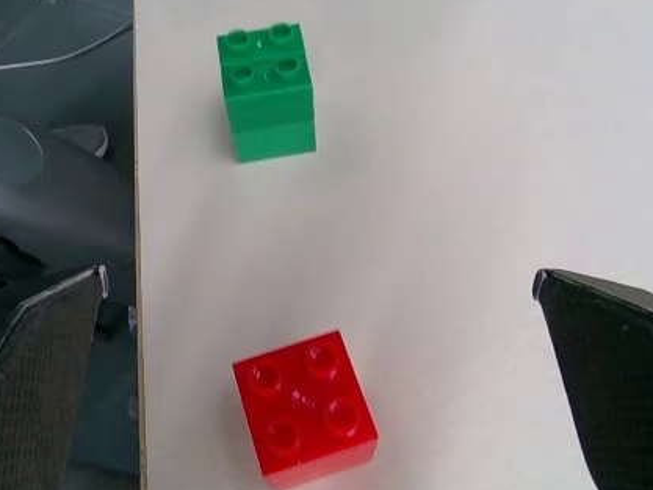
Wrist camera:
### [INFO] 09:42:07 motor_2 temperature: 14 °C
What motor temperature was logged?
The logged temperature of motor_2 was 14 °C.

### What depth would a depth sensor at the camera report for the spot at (160, 274)? Give it in cm. Roughly is fine.
21

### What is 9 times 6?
54

### The spot at (137, 47) is how far from the camera? Give it in cm. Roughly is fine.
27

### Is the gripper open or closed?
Open

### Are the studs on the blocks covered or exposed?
Exposed

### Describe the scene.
A red block and a green block with studs on top sit apart on a white table. Dark gripper fingers show at the left and right edges of the photo. Past the table's left edge is a dark, cluttered area with a pale cable.

### Along the viewing direction, how far away is the red cube at pixel (304, 407)? Give it in cm. Roughly is fine.
16

